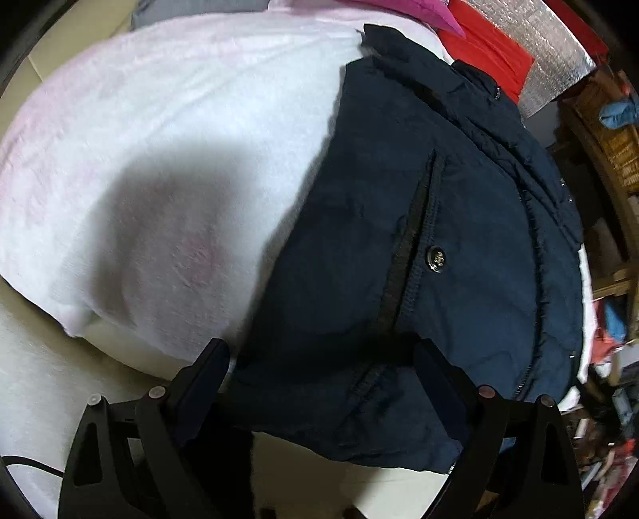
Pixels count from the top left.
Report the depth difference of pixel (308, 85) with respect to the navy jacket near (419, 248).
About 3.9 cm
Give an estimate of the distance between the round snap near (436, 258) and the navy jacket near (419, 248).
About 1.2 cm
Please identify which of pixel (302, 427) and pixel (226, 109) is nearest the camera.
Pixel (302, 427)
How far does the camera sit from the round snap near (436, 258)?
About 12.3 cm
